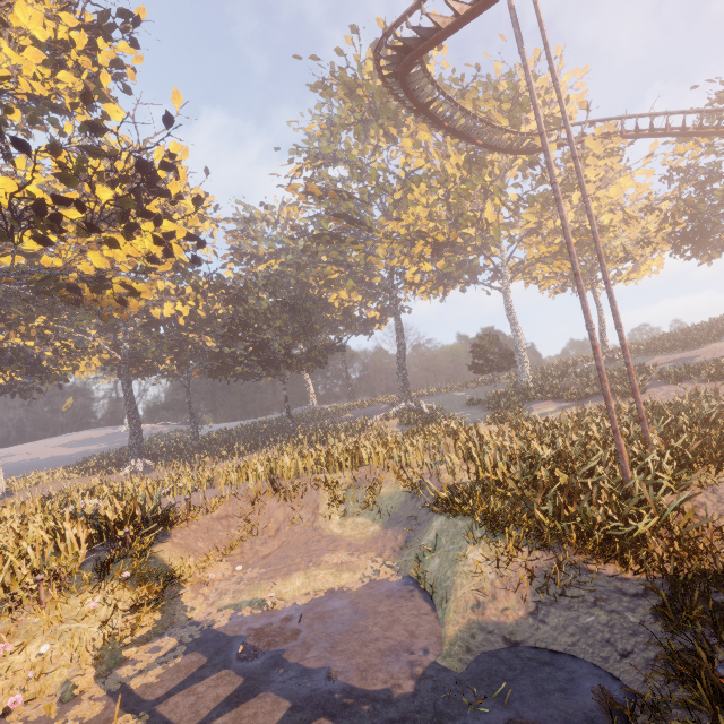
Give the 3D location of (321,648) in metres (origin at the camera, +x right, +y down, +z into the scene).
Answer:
(-0.77, 5.47, 6.91)

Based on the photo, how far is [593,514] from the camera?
310 inches

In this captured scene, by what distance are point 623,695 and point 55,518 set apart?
16278 mm

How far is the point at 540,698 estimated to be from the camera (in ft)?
16.6

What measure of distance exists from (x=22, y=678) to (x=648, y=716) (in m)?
10.5

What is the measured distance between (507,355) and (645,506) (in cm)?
3141

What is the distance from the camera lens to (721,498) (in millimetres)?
8102

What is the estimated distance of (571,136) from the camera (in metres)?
11.1

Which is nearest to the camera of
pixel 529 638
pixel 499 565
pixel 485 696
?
pixel 485 696

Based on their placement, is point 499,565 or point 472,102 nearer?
point 499,565

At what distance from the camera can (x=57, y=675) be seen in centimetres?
709

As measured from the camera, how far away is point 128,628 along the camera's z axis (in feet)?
26.5

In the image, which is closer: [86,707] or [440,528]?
[86,707]

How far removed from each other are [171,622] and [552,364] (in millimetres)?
45811

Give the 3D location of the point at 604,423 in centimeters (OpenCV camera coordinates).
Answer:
(801, 204, 1195)

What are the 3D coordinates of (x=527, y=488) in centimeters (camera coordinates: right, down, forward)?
(466, 354, 1017)

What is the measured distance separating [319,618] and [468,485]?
5.04 metres

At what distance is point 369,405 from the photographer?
172 ft

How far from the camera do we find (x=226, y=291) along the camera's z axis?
42.1 meters

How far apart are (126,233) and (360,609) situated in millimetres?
19322

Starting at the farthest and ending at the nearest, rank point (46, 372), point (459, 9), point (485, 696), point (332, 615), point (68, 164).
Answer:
point (46, 372), point (68, 164), point (459, 9), point (332, 615), point (485, 696)

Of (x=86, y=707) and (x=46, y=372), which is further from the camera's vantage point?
(x=46, y=372)

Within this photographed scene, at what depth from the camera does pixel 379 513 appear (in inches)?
498
